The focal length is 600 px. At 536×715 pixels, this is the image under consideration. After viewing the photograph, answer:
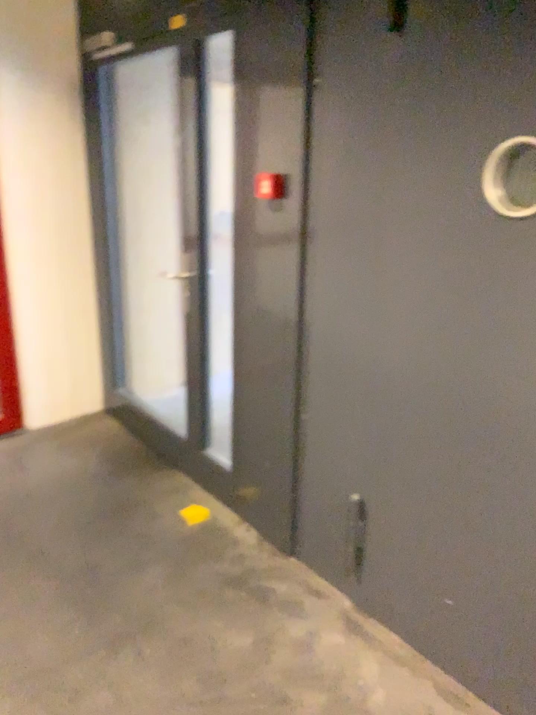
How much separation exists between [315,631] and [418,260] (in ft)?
4.33

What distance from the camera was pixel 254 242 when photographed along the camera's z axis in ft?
7.99

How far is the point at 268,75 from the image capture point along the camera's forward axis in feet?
7.17

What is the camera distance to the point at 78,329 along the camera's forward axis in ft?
12.2

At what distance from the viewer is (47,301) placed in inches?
139

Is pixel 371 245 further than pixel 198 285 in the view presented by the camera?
No

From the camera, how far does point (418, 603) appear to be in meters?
2.02

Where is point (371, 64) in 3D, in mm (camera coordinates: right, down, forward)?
(316, -864, 1824)

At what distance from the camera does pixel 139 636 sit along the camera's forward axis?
206 cm

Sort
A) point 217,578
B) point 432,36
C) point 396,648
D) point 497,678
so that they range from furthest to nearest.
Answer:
1. point 217,578
2. point 396,648
3. point 497,678
4. point 432,36

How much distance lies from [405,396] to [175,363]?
2.46 meters

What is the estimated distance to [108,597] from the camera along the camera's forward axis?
2.24 metres

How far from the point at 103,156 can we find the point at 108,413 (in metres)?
1.55

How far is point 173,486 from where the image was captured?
119 inches

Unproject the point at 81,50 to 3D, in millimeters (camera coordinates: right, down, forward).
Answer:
(-1022, -1644, 3311)

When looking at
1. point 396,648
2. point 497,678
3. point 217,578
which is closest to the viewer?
point 497,678

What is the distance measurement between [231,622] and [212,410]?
3.46 ft

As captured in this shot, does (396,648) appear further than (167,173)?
No

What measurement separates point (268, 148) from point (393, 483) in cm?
129

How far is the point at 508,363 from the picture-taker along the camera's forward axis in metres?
1.61

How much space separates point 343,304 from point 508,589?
101cm

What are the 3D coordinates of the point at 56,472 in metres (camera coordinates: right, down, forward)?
(-1.08, 0.63, 3.09)

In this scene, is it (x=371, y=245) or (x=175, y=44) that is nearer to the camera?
(x=371, y=245)
